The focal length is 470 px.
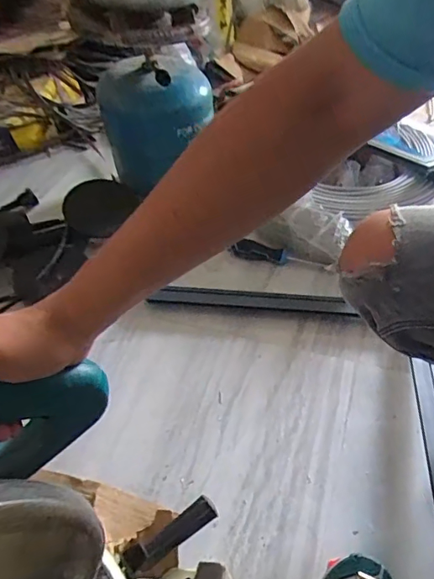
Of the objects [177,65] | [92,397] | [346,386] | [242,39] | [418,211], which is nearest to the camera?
[92,397]

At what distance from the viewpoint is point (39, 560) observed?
0.349m

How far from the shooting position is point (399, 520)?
54.5cm

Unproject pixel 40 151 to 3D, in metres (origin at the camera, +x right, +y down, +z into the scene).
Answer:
(-0.377, -0.299, 1.190)

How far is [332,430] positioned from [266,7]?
1.430m

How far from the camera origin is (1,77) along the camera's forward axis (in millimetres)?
1182

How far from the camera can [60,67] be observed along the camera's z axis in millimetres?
1221

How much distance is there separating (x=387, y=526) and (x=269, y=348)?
1.038ft

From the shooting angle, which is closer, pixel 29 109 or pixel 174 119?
pixel 174 119

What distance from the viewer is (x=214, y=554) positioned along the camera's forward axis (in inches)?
21.47

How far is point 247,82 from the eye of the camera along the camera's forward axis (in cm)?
124.3

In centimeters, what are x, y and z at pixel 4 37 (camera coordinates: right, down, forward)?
(-46.0, -56.1, 124.1)

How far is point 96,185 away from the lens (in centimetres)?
93.4

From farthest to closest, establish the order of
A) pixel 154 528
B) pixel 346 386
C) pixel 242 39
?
pixel 242 39
pixel 346 386
pixel 154 528

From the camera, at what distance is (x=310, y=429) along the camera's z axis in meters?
0.646

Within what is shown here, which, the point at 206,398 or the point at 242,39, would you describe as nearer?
the point at 206,398

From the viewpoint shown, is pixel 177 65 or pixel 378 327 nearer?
pixel 378 327

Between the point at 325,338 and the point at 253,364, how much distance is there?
0.415 feet

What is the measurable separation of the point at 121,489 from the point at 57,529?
271 millimetres

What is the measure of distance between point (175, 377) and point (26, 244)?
1.239 ft

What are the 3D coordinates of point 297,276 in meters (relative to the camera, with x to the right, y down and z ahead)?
(0.154, -0.019, 0.868)

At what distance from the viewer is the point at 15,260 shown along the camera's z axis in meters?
0.890

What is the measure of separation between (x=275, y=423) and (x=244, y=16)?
134.7 cm
